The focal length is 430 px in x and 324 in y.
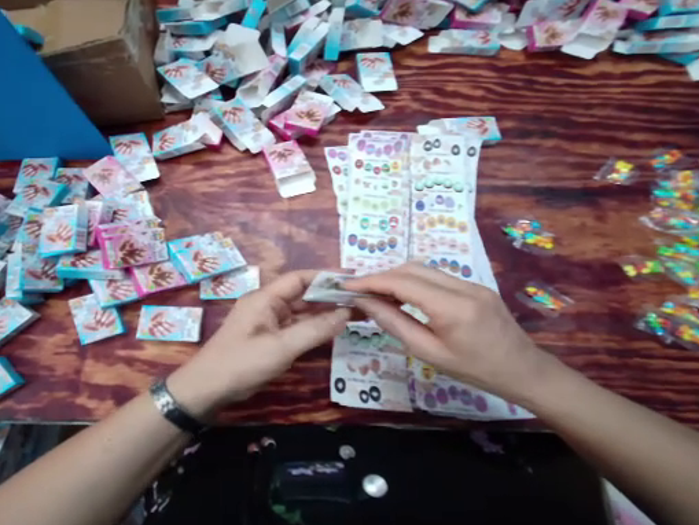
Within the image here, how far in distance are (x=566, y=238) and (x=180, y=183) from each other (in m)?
0.425

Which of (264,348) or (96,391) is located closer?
(264,348)

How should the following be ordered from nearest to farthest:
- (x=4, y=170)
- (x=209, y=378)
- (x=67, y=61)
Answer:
(x=209, y=378) → (x=67, y=61) → (x=4, y=170)

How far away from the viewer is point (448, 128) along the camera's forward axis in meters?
0.516

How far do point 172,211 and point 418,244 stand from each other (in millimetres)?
268

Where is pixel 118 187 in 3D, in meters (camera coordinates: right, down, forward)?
(-0.246, -0.106, 0.413)

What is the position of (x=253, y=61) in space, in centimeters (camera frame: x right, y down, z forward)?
(-10.6, -30.4, 44.7)

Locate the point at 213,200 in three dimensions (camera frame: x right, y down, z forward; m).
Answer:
(-0.152, -0.092, 0.459)

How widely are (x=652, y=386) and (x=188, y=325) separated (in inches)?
17.56

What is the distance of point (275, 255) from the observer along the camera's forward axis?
458 mm

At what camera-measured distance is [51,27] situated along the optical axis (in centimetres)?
49.5

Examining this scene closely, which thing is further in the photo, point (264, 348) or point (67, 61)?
point (67, 61)

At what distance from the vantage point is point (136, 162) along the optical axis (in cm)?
44.0

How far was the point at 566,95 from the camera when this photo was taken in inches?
22.82

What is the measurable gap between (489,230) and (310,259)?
0.196 metres

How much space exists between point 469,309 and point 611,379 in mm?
282

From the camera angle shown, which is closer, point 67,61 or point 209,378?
point 209,378

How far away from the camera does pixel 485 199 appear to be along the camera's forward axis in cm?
51.6

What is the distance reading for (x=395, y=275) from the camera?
29.5cm

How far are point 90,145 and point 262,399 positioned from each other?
0.388 m

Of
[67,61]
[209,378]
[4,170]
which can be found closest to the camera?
[209,378]

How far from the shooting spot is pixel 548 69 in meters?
0.594

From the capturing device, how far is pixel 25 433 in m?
0.500
